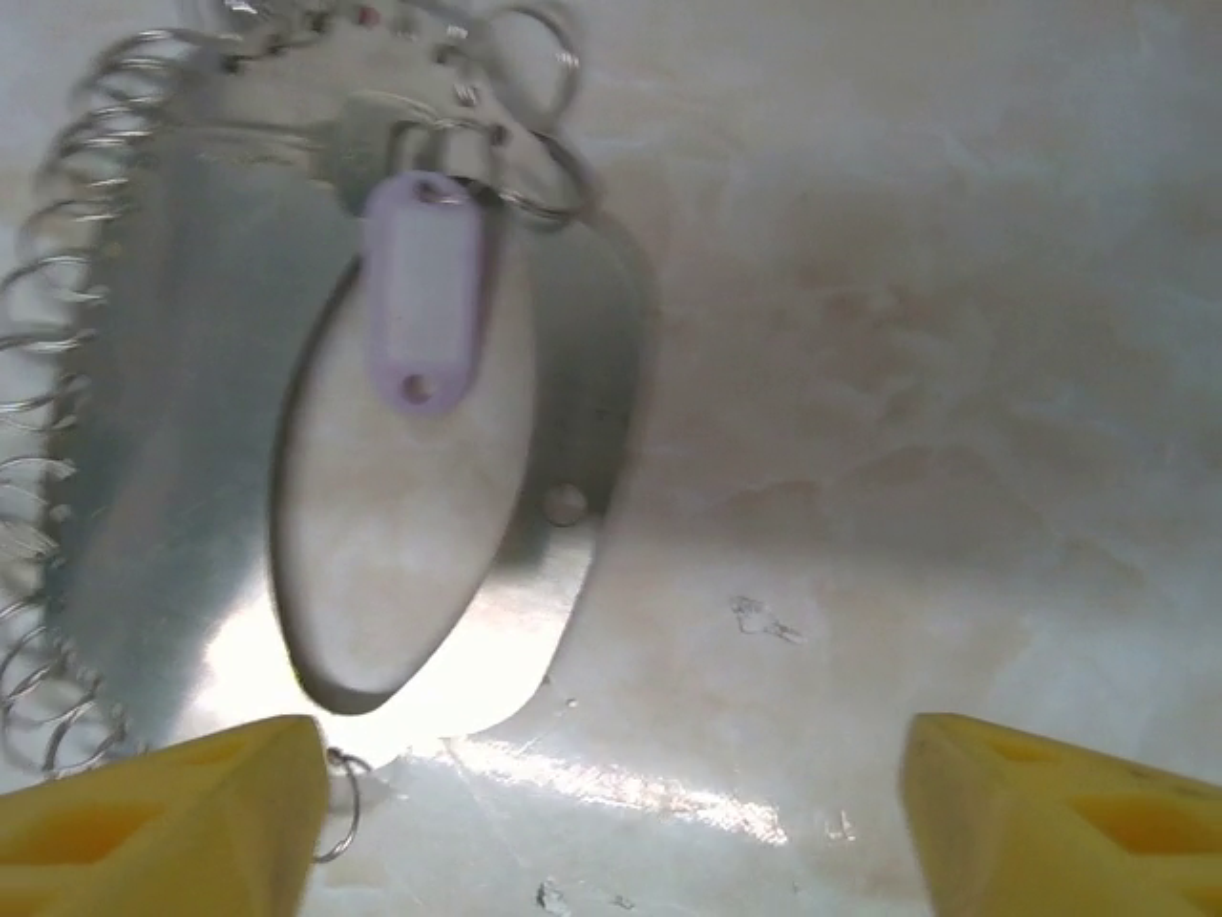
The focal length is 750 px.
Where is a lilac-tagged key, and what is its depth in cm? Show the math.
Pixel: (422, 218)
Opposite edges: (422, 172), (422, 413)
Apparent size = 413 - 172 = 241 px
True size ~ 5.0 cm
Distance from the camera = focal length * true size / apparent size = 750 * 5.0 / 241 = 15.6 cm
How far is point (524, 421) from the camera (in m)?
0.160
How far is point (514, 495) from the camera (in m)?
0.162
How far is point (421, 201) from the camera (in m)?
0.156
